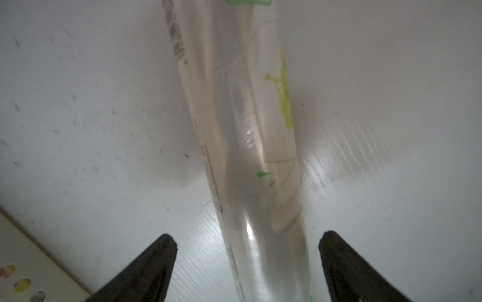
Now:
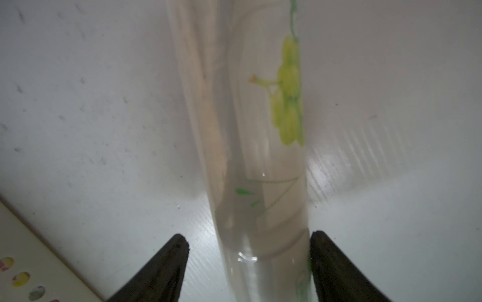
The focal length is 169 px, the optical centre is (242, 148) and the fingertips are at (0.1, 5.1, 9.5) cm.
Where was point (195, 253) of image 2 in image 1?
[186, 251]
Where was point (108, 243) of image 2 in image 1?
[104, 247]
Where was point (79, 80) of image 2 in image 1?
[71, 97]
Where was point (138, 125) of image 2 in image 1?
[126, 134]
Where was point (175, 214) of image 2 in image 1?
[165, 215]
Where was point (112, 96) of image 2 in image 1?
[101, 108]
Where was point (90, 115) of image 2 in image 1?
[82, 127]
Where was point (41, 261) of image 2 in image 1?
[41, 268]
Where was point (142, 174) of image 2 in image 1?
[132, 179]
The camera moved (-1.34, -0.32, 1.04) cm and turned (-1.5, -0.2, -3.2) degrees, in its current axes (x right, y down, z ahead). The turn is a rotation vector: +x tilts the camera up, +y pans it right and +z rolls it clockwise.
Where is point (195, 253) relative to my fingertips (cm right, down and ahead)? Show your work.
In image 1: (186, 251)
Lens distortion: small
Corrected for the turn = (186, 251) rotated by (1.5, 0.2, 3.2) degrees = (182, 242)
Shift in x = 182 - 195 = -13 px
Pixels from centre = 182 - 242 = -60 px
Depth = (focal length · move right - pixels from centre · move ahead) / shift = (169 · (-1.34) - (-60) · 1.04) / (-13) = (-226.46 - (-62.4)) / (-13) = -164.06 / (-13) = 12.6 cm
Right of the camera ≈ -3.5 cm
Down from the camera ≈ 7.3 cm
From the fingertips = (right, down, depth) - fingertips = (-3.5, 7.3, 12.6) - (0.1, 5.1, 9.5) = (-3.6, 2.2, 3.1) cm
Would closing now pinch that exact spot? no
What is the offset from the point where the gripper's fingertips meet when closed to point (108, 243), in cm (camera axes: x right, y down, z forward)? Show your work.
In image 1: (104, 247)
Lens distortion: small
Corrected for the turn = (104, 247) rotated by (1.5, 0.2, 3.2) degrees = (102, 233)
Shift in y = 233 - 243 = -10 px
Pixels from centre = 233 - 148 = 85 px
Depth = (focal length · move down - pixels from centre · move ahead) / shift = (169 · (-0.32) - 85 · 1.04) / (-10) = (-54.08 - 88.4) / (-10) = -142.48 / (-10) = 14.2 cm
Right of the camera ≈ -11.3 cm
Down from the camera ≈ 7.5 cm
From the fingertips = (right, down, depth) - fingertips = (-11.3, 7.5, 14.2) - (0.1, 5.1, 9.5) = (-11.4, 2.4, 4.7) cm
Would closing now pinch that exact spot? no
